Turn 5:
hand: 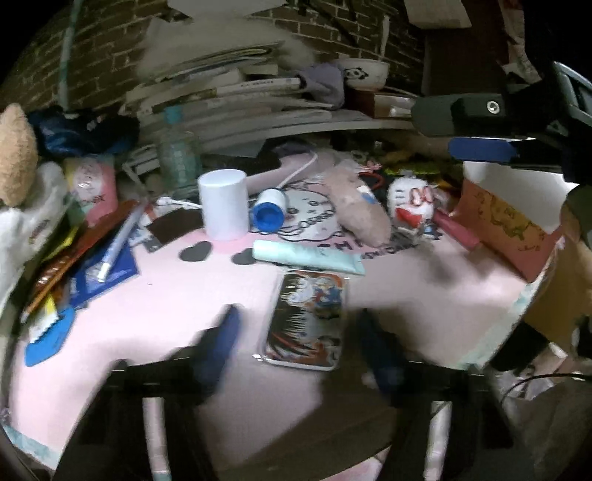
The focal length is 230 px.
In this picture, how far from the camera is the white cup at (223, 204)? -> 16.8 cm.
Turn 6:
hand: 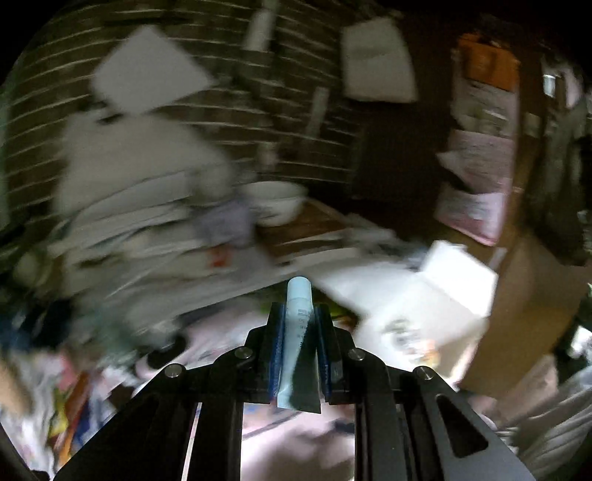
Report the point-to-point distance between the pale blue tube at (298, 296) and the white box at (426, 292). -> 30.3 cm.
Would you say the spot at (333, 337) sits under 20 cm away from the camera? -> Yes.
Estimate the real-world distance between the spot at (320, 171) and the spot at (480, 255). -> 59.6 cm.
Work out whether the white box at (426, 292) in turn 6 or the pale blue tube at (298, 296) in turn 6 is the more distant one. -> The white box.
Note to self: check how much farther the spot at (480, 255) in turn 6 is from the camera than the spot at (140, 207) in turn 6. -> 19.6 cm.
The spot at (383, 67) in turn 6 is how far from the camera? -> 47.0 cm.
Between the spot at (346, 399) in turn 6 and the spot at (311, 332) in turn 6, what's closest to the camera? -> The spot at (346, 399) in turn 6.
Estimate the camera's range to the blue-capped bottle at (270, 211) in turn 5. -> 19.3 cm.
